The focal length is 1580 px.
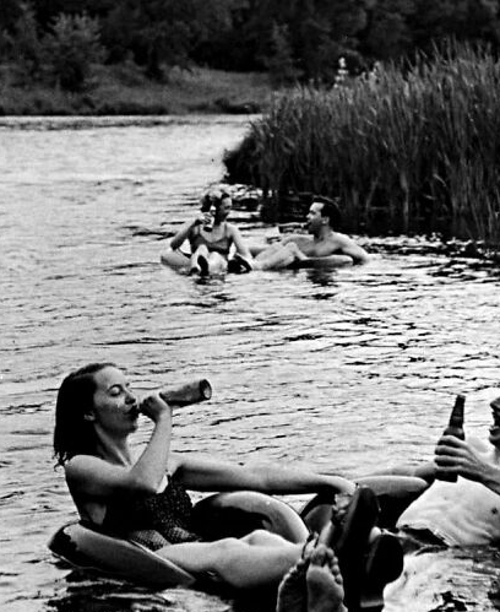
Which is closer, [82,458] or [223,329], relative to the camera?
[82,458]

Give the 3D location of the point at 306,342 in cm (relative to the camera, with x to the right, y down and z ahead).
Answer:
(55, 35, 1519)

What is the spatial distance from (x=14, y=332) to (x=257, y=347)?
8.91 feet

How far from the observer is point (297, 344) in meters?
15.1

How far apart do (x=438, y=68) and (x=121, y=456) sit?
18.6 meters

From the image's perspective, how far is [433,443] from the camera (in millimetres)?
10946

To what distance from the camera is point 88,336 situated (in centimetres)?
1562

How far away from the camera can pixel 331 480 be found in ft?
26.1

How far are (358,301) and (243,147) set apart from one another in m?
16.5

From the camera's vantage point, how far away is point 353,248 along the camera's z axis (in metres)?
21.0

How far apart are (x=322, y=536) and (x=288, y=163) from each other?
2168 centimetres

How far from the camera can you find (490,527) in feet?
26.9

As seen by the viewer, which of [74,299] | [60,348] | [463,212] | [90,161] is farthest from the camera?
[90,161]

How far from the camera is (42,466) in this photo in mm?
10557

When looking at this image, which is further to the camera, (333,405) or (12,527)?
(333,405)

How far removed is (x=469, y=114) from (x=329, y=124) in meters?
3.98

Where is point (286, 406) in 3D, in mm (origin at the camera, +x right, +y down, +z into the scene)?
(281, 780, 12256)

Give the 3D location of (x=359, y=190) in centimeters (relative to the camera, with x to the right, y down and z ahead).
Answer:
(181, -190, 2599)

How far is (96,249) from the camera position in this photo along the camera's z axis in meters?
23.1

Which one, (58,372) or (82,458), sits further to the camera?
(58,372)

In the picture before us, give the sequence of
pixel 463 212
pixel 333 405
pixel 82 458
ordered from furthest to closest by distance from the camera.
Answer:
1. pixel 463 212
2. pixel 333 405
3. pixel 82 458

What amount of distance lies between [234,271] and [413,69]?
279 inches

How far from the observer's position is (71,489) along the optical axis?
7.79 meters
